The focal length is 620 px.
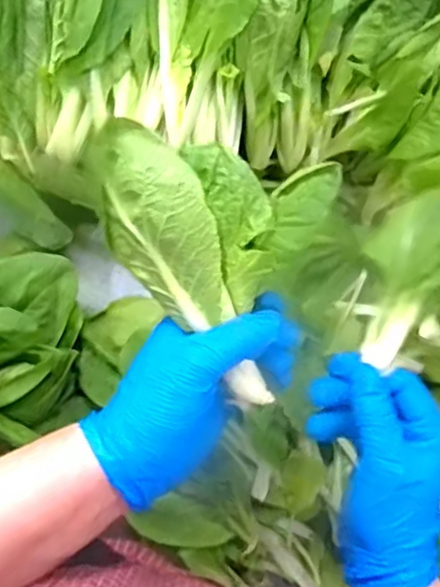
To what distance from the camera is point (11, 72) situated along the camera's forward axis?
45.0cm

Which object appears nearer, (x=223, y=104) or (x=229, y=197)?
(x=229, y=197)

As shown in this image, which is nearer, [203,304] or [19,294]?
[203,304]

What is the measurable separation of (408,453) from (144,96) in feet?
1.013

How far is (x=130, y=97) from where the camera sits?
45.4 cm

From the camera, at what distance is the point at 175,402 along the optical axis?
354 mm

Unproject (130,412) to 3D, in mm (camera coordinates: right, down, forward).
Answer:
(-49, 65, 355)

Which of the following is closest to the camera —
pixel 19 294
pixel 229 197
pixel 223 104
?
pixel 229 197

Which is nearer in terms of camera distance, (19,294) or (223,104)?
(223,104)

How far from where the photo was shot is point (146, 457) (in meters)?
0.353

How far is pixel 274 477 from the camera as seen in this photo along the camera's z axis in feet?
1.624

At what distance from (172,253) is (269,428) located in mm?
200

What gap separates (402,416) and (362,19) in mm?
289

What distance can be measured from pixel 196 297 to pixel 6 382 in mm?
195

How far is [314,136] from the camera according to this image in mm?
473

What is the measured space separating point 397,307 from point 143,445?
0.174 metres

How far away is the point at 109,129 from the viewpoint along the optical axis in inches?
13.61

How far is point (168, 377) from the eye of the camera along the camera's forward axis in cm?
35.8

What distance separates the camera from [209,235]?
349 mm

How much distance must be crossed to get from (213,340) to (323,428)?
0.100 m

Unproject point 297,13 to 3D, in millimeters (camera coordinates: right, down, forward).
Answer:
(54, -194, 409)

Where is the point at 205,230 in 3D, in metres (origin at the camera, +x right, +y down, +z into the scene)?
(-0.007, -0.037, 0.348)

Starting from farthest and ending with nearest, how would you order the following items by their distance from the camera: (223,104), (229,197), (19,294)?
(19,294) → (223,104) → (229,197)
